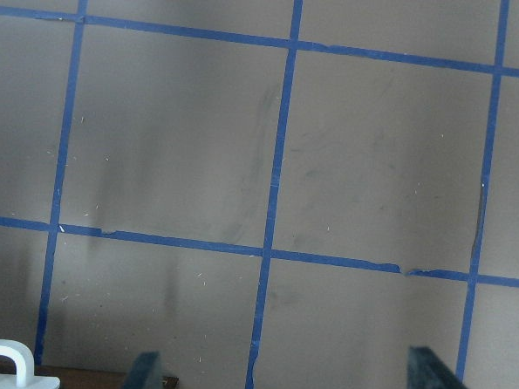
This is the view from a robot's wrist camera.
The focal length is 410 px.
[INFO] the white bar handle along-axis offset from the gripper tips: 162 mm
[INFO] sideways move to the white bar handle: 208 mm to the left
